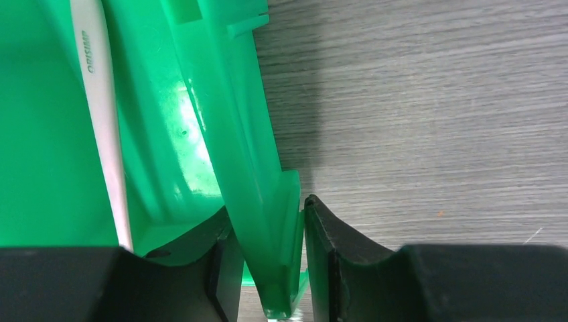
| TCP to the toothbrush along tool axis | 4.8cm |
| hand lateral shift for the toothbrush | Left by 8.6cm |
